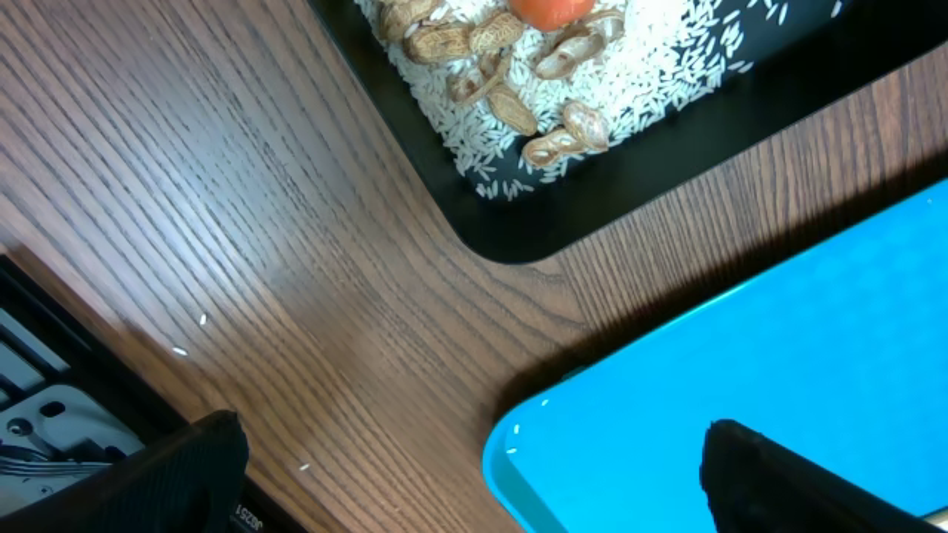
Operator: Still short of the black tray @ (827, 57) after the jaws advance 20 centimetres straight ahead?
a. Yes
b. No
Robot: b
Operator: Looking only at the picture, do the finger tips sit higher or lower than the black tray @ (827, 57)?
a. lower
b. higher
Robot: a
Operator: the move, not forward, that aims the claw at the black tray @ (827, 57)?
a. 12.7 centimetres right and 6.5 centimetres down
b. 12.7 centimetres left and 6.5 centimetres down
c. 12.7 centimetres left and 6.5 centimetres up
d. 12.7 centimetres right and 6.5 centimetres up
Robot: d
